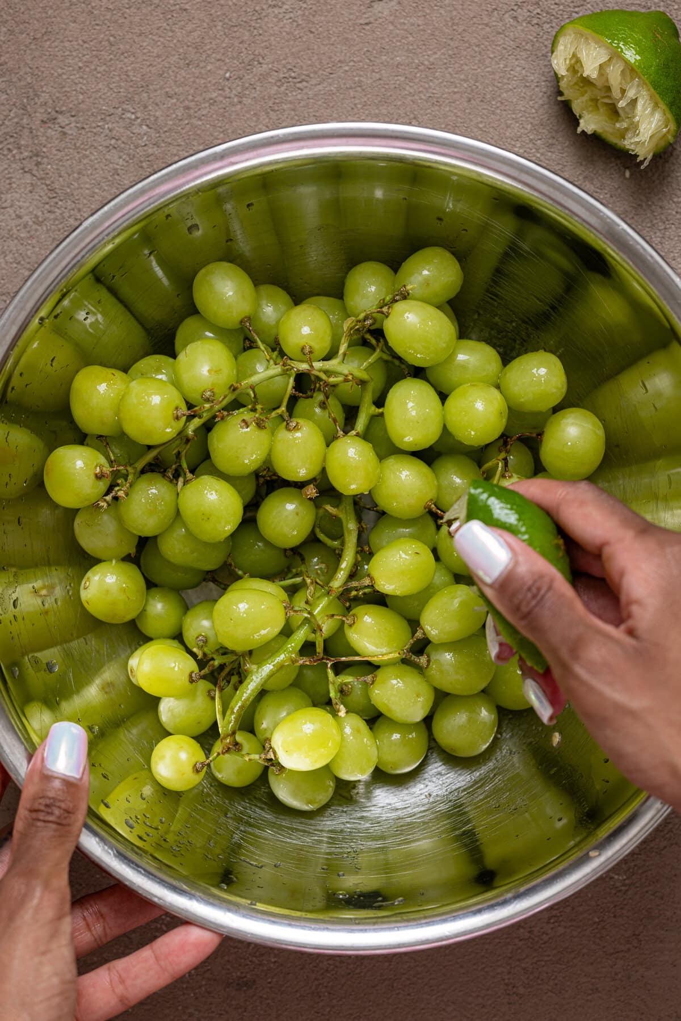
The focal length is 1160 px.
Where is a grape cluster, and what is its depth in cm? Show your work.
Position in the image: (310, 521)
Opposite edges: (240, 786), (370, 264)
Span in the image = √((370 − 240)² + (786 − 264)²) = 538 px
Actual span ≈ 17.9 cm
Depth = focal length × actual span ÷ span in the image = 1160 × 17.9 ÷ 538 = 38.6 cm
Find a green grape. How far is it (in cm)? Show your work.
Position in the image: (466, 366)
Opposite edges: (428, 378), (499, 357)
Span in the image = √((499 − 428)² + (378 − 357)²) = 74 px
Actual span ≈ 2.5 cm
Depth = focal length × actual span ÷ span in the image = 1160 × 2.5 ÷ 74 = 39.2 cm
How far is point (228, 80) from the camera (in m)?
0.458
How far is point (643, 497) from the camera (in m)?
0.389
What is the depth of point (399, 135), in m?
0.368
